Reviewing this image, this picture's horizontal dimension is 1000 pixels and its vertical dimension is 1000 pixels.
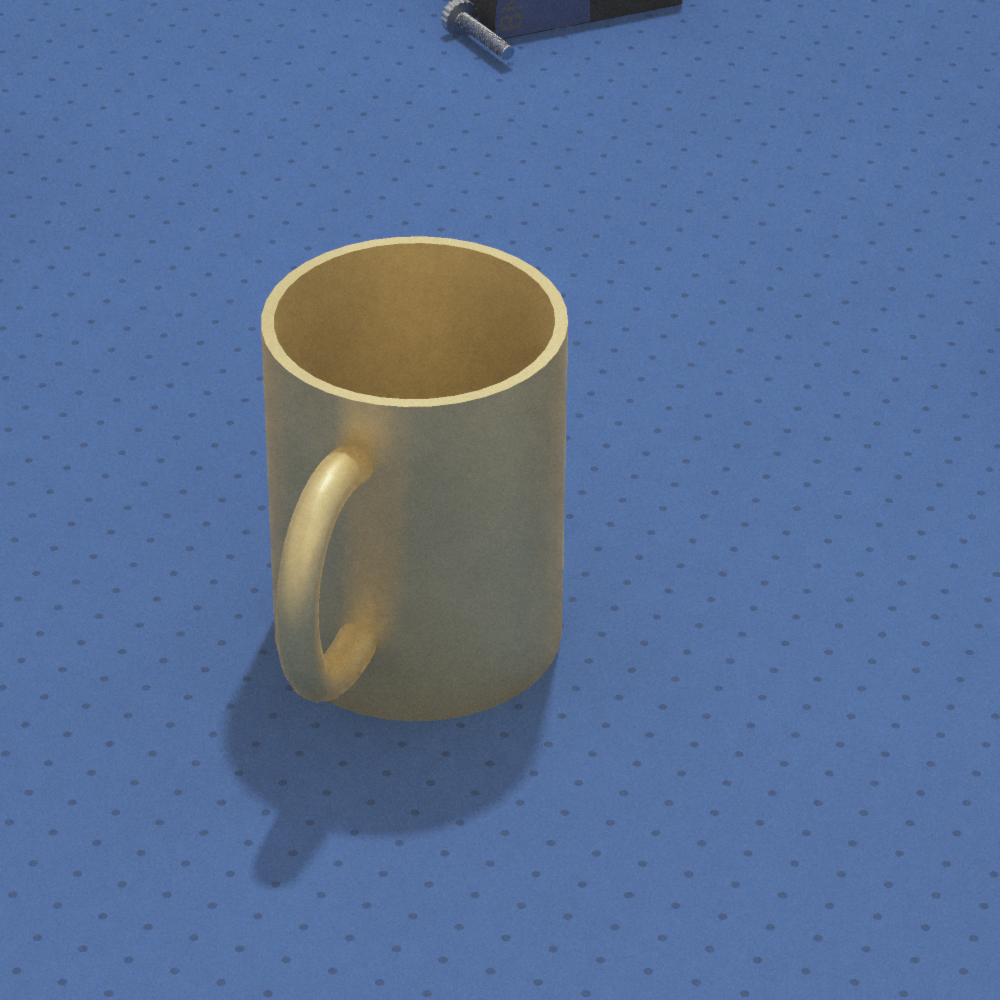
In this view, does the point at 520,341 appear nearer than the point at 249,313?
Yes

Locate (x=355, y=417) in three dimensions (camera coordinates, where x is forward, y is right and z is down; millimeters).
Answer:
(790, -33, -19)

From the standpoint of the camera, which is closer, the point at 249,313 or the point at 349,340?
the point at 349,340

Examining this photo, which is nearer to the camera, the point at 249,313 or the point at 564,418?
the point at 564,418

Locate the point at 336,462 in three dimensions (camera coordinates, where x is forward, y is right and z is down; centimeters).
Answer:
(78.7, -3.7, -0.9)

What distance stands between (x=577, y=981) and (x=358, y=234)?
0.316 metres

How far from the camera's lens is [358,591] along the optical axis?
82.1cm

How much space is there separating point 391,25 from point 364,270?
11.59 inches

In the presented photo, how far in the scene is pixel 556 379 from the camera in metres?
0.808

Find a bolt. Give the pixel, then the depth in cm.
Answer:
(467, 22), 110.7 cm

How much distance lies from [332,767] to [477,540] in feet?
0.218

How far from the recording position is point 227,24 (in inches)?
44.11

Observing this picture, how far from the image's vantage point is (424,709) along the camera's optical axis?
83.9 centimetres

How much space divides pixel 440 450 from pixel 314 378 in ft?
0.109

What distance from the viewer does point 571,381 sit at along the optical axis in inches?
37.73

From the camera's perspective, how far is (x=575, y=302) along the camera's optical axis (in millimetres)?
990

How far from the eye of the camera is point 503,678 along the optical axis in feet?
2.764

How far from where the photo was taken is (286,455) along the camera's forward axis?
0.814 metres
